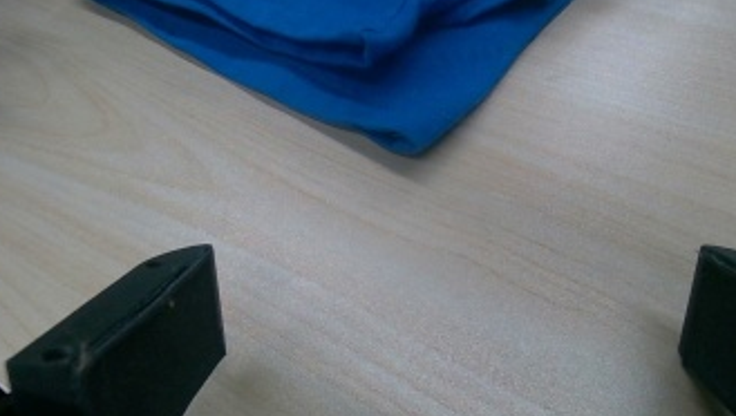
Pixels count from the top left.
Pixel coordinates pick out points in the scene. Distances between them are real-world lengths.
Euclidean distance the point at (430, 36) to the point at (564, 12) = 5.1 cm
camera depth of the point at (538, 159) = 12.6 cm
front-most of the point at (220, 350), the point at (97, 177) = the point at (220, 350)
the point at (576, 379) or the point at (564, 12) in front = the point at (576, 379)
depth to the point at (260, 72) = 15.8 cm
lens-to-point at (430, 36) distance = 15.3 cm
